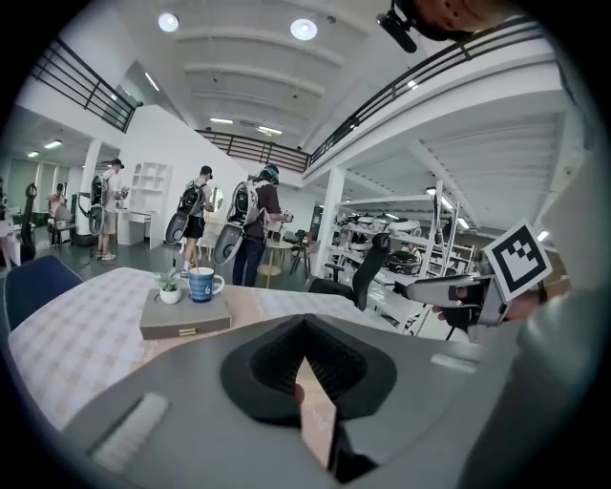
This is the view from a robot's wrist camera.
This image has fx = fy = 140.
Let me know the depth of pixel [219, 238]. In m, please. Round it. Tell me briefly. 1.4m from the camera.
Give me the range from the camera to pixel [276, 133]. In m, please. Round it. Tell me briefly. Pixel [276, 133] sits about 6.2m away.
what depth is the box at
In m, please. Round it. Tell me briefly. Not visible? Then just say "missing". It's 0.3m away.
